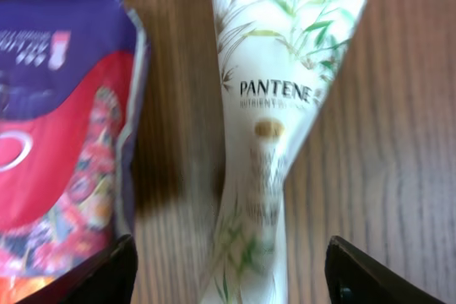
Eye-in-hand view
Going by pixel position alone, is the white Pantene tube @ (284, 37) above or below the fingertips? above
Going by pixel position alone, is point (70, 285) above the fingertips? no
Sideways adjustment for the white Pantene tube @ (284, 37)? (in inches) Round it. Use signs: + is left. -1
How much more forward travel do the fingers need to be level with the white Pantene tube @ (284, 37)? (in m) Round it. 0.07
